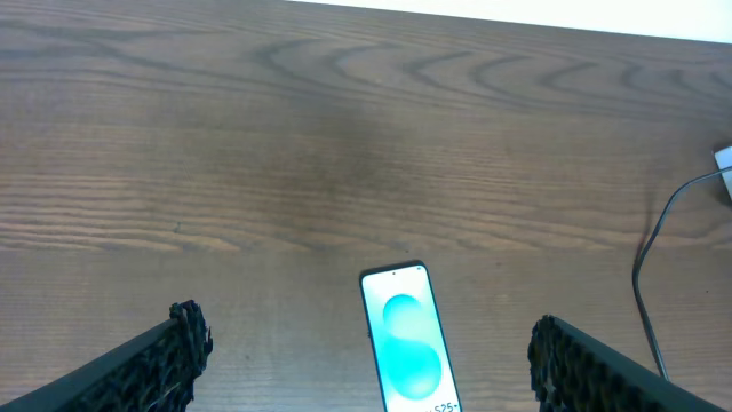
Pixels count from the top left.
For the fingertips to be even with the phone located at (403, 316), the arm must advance 22.6 cm.
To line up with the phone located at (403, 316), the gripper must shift right.
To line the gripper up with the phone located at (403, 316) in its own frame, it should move 3.6 cm right and 20.1 cm down.
